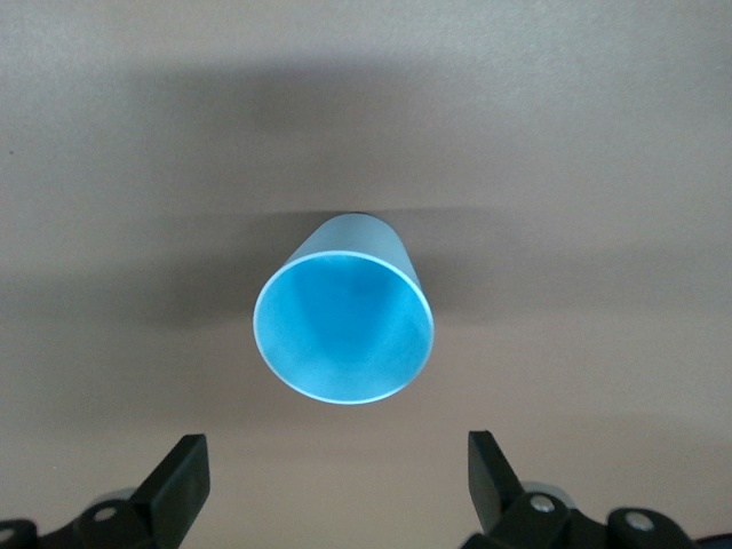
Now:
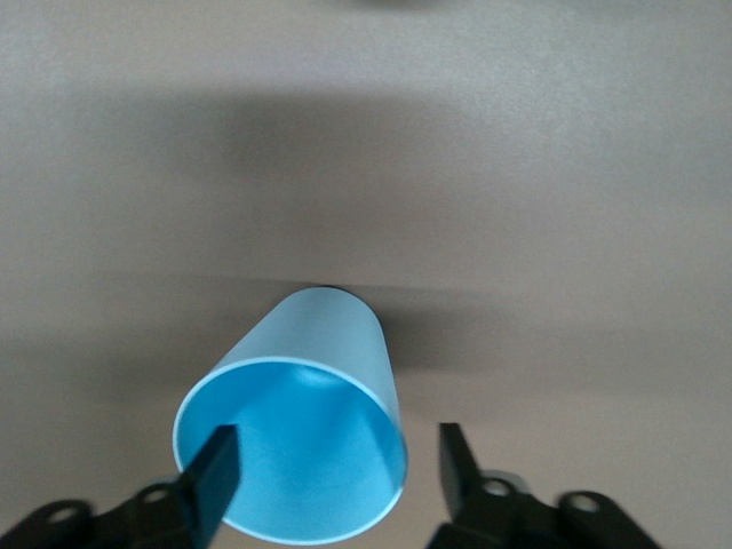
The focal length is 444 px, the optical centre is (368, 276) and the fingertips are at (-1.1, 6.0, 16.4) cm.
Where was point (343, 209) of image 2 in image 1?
[363, 148]
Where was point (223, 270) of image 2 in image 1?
[264, 207]
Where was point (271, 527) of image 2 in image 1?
[328, 393]
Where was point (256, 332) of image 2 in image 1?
[307, 244]
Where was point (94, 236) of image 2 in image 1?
[153, 187]
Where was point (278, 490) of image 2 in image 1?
[333, 367]
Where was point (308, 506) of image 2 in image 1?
[355, 377]
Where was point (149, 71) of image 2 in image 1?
[189, 46]
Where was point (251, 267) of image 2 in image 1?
[288, 202]
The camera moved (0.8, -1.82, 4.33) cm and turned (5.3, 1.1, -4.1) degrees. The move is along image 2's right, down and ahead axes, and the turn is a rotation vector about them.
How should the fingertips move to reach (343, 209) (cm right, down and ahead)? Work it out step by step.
Same point in image 1: (363, 148)
Lens distortion: small
Without the rotation = (363, 148) rotated by (-5.3, -1.1, 4.1) degrees = (362, 191)
Parallax in x = 362 - 343 = 19 px
Pixels from centre = 362 - 368 = -6 px
Depth = (focal length × move right - pixels from centre × move ahead) / parallax = (444 × 0.8 - (-6) × 4.33) / 19 = (355.2 - (-25.98)) / 19 = 381.18 / 19 = 20.1 cm
Right of the camera = (x - centre x) × depth / focal length = (343 - 368) × 20.1 / 444 = -1.1 cm
Down from the camera = (y - centre y) × depth / focal length = (209 - 276) × 20.1 / 444 = -3.0 cm
Offset = (right, down, depth) - fingertips = (-1.1, -3.0, 20.1) - (-1.1, 6.0, 16.4) = (0.0, -9.0, 3.7) cm
Between the fingers? no
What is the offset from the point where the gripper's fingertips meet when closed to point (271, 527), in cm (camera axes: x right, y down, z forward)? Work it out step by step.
Same point in image 1: (328, 393)
Lens distortion: small
Without the rotation = (328, 393) rotated by (-5.3, -1.1, 4.1) degrees = (308, 435)
Parallax in y = 435 - 527 = -92 px
Pixels from centre = 435 - 276 = 159 px
Depth = (focal length × move down - pixels from centre × move ahead) / parallax = (444 × (-1.82) - 159 × 4.33) / (-92) = (-808.08 - 688.47) / (-92) = -1496.55 / (-92) = 16.3 cm
Right of the camera = (x - centre x) × depth / focal length = (271 - 368) × 16.3 / 444 = -3.6 cm
Down from the camera = (y - centre y) × depth / focal length = (527 - 276) × 16.3 / 444 = 9.2 cm
Offset = (right, down, depth) - fingertips = (-3.6, 9.2, 16.3) - (-1.1, 6.0, 16.4) = (-2.5, 3.2, -0.1) cm
Between the fingers? no
